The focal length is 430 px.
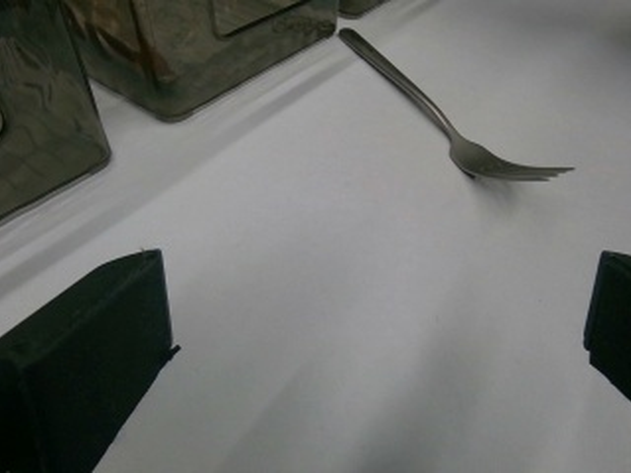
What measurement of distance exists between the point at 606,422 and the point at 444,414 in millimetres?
55

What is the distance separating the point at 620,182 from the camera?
0.216 m

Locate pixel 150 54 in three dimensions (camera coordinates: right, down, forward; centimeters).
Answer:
(-7.2, -8.1, 19.2)

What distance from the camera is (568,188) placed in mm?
210

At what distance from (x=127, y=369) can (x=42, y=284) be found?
0.103 m

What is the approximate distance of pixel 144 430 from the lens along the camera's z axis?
127mm

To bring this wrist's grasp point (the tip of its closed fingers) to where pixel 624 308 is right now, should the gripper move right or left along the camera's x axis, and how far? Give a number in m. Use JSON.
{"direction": "right", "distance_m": 0.040}

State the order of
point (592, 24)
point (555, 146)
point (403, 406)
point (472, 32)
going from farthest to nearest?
point (592, 24), point (472, 32), point (555, 146), point (403, 406)

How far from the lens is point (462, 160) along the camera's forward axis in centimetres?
21.4

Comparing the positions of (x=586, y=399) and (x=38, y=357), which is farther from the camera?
(x=586, y=399)

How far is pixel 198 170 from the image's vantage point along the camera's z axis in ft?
0.655

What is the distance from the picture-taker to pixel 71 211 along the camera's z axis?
7.03 inches

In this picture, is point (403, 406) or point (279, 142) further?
point (279, 142)

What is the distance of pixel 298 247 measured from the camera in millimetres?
175

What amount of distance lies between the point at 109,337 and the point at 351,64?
0.245 meters

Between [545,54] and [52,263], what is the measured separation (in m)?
0.336

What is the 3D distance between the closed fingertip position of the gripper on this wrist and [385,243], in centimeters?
6.8

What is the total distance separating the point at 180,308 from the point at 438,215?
0.115 m

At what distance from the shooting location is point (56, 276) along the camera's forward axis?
159 millimetres

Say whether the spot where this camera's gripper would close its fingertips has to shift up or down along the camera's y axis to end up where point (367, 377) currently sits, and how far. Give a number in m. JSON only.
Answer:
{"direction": "down", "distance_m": 0.039}

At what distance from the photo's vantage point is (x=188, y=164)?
20.2cm

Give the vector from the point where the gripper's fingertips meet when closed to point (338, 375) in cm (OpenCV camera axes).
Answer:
(-0.8, 3.8, 2.8)

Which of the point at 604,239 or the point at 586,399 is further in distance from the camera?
the point at 604,239

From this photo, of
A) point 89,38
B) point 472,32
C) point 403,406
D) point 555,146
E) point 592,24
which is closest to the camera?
point 403,406

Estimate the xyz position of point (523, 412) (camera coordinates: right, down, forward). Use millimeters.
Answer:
(68, 58, 136)

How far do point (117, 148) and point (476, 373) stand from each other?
0.183 m

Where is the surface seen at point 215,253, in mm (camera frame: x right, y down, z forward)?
(-39, 7, 170)
